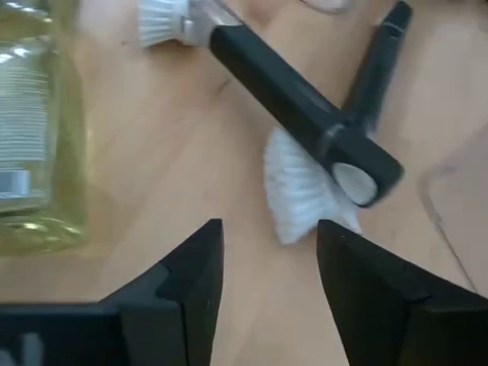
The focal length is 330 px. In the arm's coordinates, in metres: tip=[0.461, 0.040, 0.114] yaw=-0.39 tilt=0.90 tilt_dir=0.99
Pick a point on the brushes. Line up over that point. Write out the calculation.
Brushes: pixel (301, 97)
Where the gripper would land: (211, 300)
Offset right in the picture ≈ 0.042 m
Offset up in the picture ≈ 0.113 m
Picture right, in the arm's axes = (cos(yaw), sin(yaw)) = (cos(-0.39), sin(-0.39)) = (0.925, -0.380)
Picture up, in the arm's axes = (-sin(yaw), cos(yaw)) = (0.380, 0.925)
Move = offset right × picture right + offset up × picture up = 0.042 × (0.925, -0.380) + 0.113 × (0.380, 0.925) = (0.082, 0.089) m
New position = tip + move = (0.461, 0.040) + (0.082, 0.089) = (0.543, 0.129) m
Length of the move = √(0.082² + 0.089²) = 0.121 m
Lined up already (within 0.02 m)? 0.121 ≥ 0.02, so no
